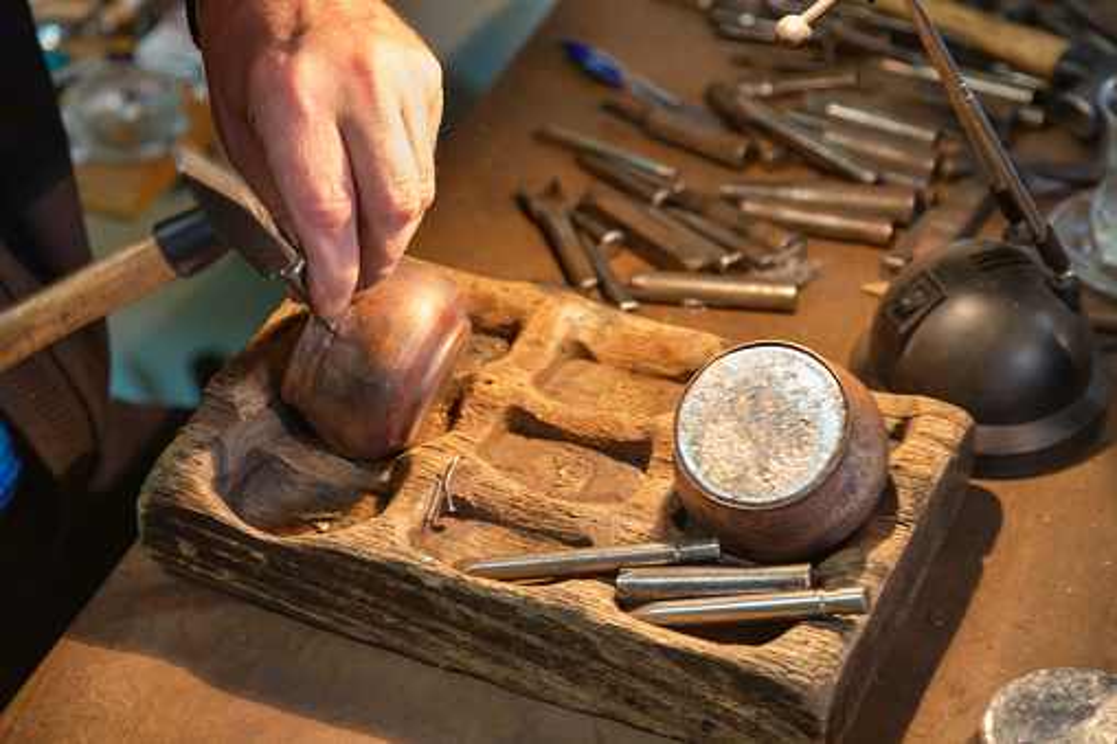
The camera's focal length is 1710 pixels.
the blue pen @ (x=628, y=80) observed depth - 113 centimeters
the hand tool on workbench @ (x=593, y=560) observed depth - 72 centimeters
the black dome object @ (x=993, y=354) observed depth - 79 centimeters
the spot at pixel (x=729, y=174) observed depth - 104 centimeters
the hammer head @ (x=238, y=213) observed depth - 65 centimeters
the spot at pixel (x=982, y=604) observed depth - 76 centimeters
